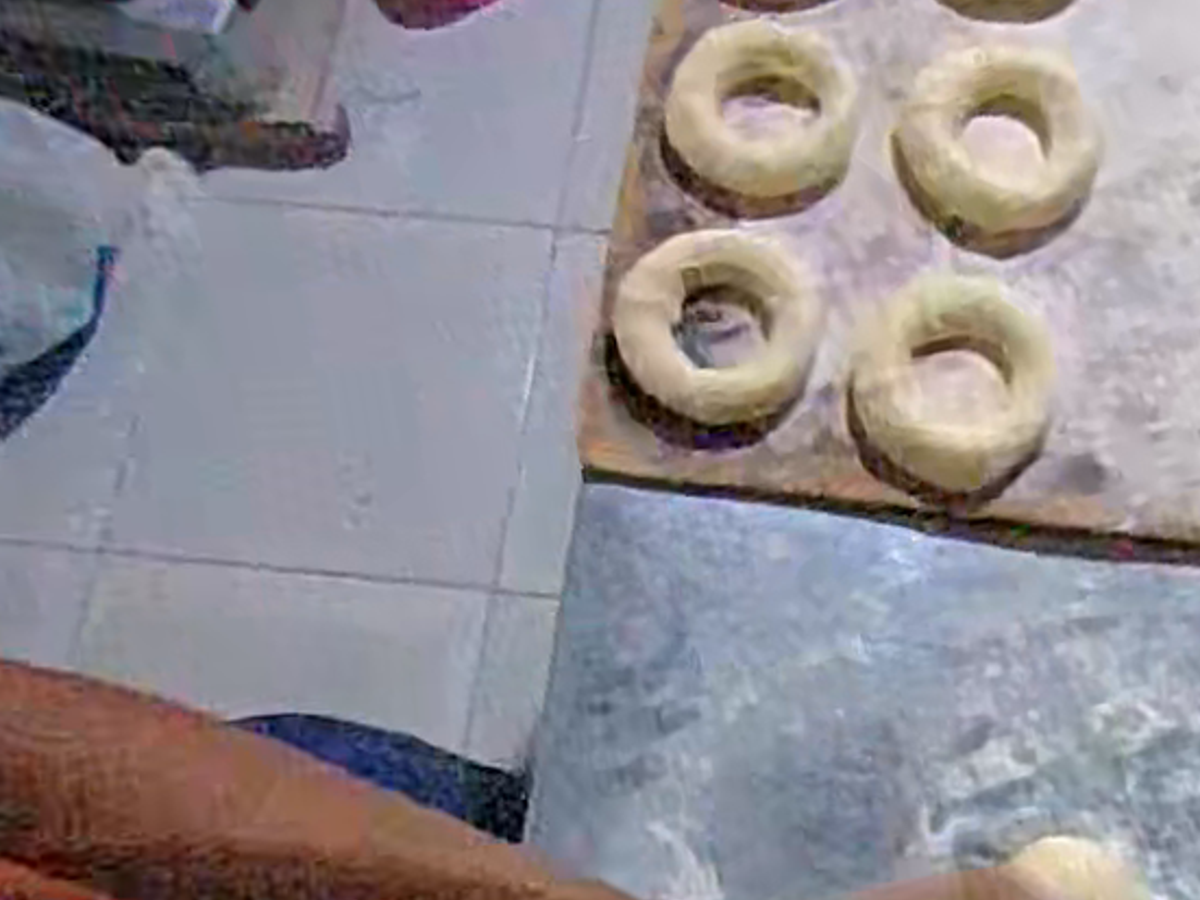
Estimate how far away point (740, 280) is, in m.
0.578
